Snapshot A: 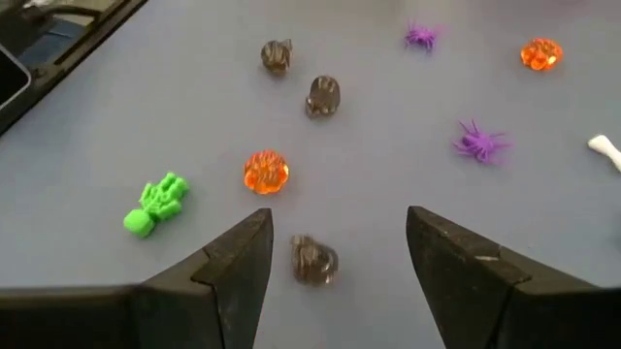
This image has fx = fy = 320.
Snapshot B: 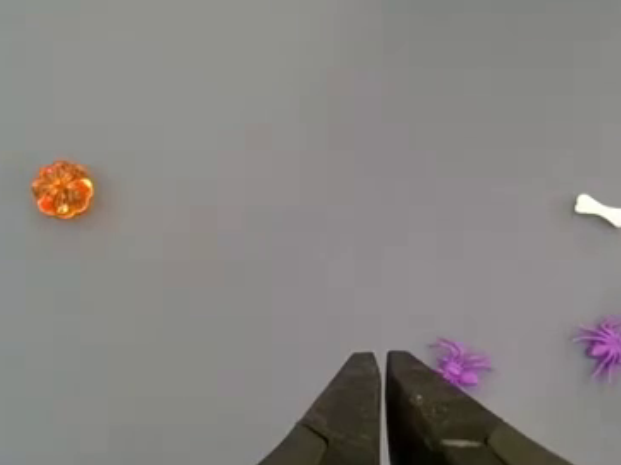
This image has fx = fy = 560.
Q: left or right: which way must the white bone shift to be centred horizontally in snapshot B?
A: left
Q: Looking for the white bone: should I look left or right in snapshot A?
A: right
